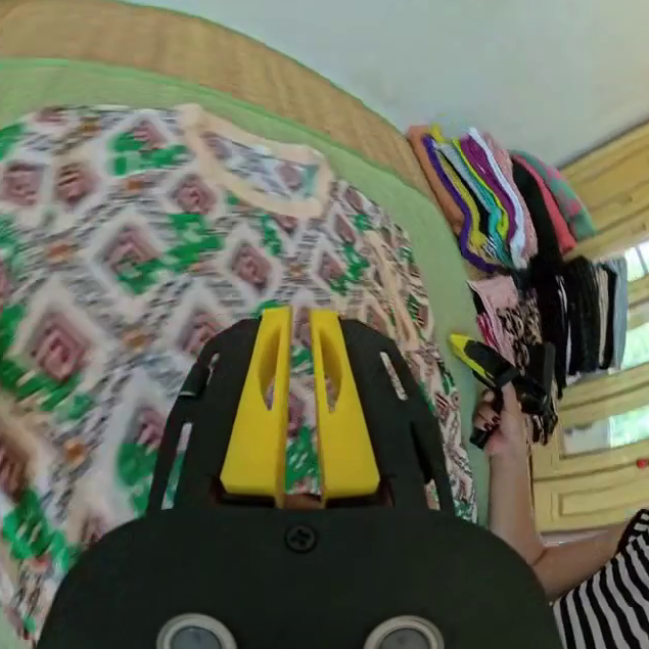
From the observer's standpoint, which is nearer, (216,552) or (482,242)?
(216,552)

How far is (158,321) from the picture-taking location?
17.4cm

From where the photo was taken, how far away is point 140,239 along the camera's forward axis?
0.595ft

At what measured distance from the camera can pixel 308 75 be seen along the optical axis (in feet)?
1.668

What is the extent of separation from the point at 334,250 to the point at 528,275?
1.274m

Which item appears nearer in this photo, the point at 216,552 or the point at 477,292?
the point at 216,552

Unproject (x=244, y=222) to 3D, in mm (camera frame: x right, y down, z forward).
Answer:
(-75, -97, 255)

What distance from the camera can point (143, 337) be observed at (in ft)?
0.538

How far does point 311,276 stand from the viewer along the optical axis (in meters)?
0.296

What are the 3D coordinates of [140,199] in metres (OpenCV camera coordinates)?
(-0.145, -0.100, 0.186)

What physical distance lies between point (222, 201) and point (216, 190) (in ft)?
0.045

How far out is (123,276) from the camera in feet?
0.536

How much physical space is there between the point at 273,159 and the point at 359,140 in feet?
1.097

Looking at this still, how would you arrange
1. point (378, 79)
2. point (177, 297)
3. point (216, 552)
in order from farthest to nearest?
point (378, 79), point (177, 297), point (216, 552)

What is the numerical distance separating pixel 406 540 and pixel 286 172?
366mm

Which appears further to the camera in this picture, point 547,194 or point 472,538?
point 547,194

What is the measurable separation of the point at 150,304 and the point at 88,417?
0.086m

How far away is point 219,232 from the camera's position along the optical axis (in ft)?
0.757

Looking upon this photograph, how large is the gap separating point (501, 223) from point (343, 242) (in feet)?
2.317

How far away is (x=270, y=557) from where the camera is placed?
0.043 m

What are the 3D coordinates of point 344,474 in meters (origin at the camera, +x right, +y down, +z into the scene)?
(0.005, 0.037, 0.065)

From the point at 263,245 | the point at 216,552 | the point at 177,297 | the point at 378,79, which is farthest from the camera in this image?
the point at 378,79

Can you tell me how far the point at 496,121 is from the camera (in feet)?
2.873
